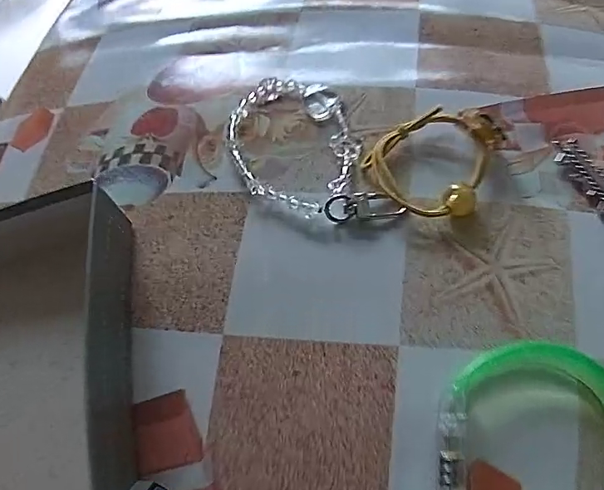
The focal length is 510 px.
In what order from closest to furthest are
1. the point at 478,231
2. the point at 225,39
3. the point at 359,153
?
the point at 478,231, the point at 359,153, the point at 225,39

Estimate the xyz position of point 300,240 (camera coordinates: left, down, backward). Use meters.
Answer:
(0.001, -0.002, -0.207)

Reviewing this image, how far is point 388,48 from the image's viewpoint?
25.3 cm

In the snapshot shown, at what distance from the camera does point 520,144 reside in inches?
8.38

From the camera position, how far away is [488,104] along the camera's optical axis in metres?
0.226

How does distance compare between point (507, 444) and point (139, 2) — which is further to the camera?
point (139, 2)

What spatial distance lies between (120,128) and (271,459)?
18.7cm

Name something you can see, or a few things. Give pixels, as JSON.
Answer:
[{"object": "green bangle", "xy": [537, 453]}, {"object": "gold bracelet", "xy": [430, 161]}, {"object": "silver chain", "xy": [281, 148]}]

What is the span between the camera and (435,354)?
17.5 cm

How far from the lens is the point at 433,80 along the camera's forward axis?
0.782 feet

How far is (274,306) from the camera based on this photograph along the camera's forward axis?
0.195m

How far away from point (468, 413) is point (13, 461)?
186 mm

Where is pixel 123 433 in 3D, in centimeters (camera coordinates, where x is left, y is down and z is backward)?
(6.9, 6.7, -17.4)

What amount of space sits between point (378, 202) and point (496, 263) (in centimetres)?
5.4

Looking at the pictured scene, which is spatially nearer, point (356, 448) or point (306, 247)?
point (356, 448)

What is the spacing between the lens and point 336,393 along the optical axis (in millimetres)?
175

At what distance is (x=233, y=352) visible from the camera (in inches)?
7.46

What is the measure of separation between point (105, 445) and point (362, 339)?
101 millimetres
